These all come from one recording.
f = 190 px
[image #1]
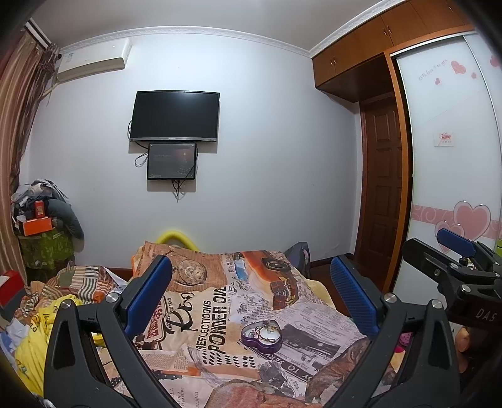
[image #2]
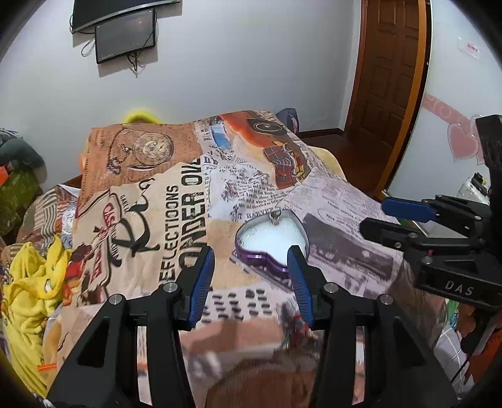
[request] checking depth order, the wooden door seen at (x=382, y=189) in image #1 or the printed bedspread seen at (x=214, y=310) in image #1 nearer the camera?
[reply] the printed bedspread
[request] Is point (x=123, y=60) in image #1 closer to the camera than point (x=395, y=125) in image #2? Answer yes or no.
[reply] yes
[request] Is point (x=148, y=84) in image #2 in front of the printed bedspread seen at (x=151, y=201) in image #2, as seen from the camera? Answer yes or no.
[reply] no
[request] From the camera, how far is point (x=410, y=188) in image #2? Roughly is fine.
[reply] 92cm
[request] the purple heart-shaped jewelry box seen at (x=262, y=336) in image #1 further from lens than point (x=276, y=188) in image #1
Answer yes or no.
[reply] no
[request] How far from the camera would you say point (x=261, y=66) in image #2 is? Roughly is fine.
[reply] 120cm
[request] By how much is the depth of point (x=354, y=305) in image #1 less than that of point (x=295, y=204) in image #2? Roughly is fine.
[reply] 25cm
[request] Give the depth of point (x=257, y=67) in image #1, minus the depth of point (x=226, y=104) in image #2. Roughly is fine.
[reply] 24cm
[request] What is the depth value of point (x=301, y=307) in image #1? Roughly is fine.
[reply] 52cm
